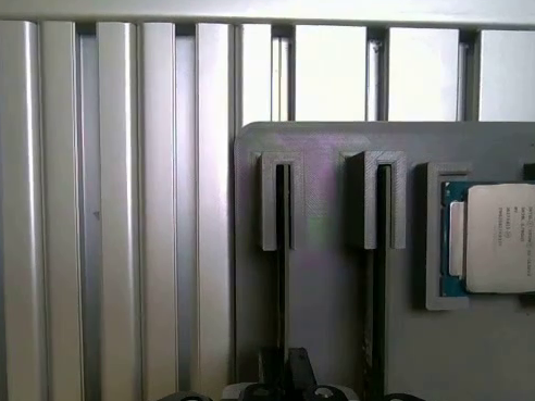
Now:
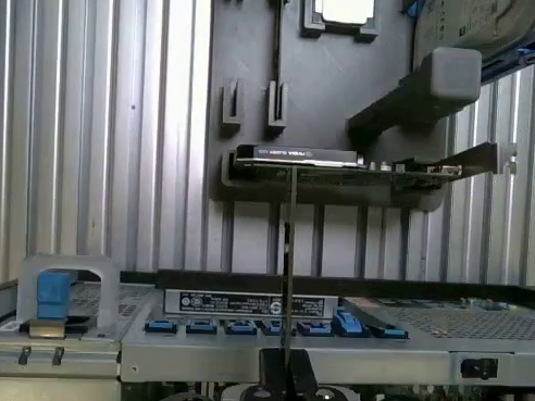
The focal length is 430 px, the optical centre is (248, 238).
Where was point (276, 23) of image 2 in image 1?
[364, 290]
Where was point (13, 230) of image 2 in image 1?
out of view
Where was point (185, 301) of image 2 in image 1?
out of view
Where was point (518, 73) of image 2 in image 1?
out of view
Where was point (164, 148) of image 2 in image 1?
out of view
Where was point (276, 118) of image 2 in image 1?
out of view
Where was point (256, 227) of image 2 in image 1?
out of view
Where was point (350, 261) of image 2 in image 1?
out of view
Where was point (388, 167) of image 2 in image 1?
out of view
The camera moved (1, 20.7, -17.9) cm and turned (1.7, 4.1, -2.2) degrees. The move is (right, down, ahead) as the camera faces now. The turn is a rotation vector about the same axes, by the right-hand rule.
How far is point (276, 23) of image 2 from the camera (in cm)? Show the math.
Match in image 1: (364, 290)
Lens distortion: small
With the camera's turn undone = (364, 290) rotated by (-1.7, -4.1, 2.2) degrees = (330, 306)
Parallax in y = 306 − 23 = 283 px
Pixels from centre = 306 − 238 = 68 px
Depth = (focal length × move down − pixels from centre × move ahead) / parallax = (430 × 20.7 − 68 × (-17.9)) / 283 = (8901 − (-1217.2)) / 283 = 10118.2 / 283 = 35.8 cm
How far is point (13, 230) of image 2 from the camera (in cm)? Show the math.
Match in image 1: out of view, so can't triangulate
Estimated depth ≈ 34.4 cm
